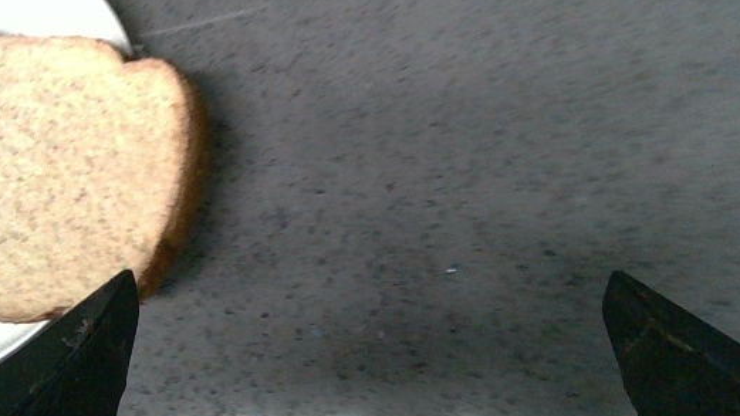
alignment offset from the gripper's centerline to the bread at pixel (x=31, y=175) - 11.0 centimeters to the left, then 3.6 centimeters down.
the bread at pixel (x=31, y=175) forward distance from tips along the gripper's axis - 9.6 centimeters.
